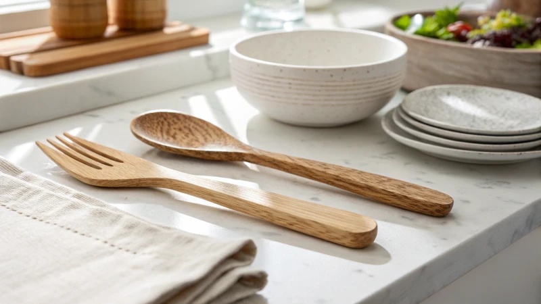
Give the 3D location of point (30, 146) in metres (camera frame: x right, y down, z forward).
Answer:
(-0.33, -0.01, 0.81)

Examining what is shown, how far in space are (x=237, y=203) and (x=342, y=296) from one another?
164 millimetres

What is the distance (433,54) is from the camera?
1.03 metres

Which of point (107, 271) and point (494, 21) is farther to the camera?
point (494, 21)

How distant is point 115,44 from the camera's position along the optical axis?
1.09m

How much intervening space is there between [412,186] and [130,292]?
35 cm

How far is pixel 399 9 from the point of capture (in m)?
1.63

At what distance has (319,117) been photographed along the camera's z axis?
2.79ft

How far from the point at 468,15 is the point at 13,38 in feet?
3.01

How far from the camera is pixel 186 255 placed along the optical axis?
1.57 ft

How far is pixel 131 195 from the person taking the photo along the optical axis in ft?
2.18

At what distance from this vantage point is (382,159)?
80 centimetres

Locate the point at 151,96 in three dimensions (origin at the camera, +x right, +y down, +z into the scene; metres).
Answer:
(-0.21, -0.10, 1.06)

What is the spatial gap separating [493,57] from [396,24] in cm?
24

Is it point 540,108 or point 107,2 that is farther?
point 107,2

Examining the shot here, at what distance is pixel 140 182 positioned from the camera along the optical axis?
0.67m

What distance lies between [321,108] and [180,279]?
45cm

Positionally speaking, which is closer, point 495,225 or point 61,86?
point 495,225

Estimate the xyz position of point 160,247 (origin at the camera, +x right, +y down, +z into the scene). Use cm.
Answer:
(-9, 8, 49)

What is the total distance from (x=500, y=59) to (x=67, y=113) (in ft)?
2.30

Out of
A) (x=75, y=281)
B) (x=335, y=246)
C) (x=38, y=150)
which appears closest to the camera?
(x=75, y=281)

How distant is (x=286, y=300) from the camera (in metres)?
0.49

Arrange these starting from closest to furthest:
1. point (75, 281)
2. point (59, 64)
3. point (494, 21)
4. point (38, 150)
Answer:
point (75, 281) → point (38, 150) → point (59, 64) → point (494, 21)
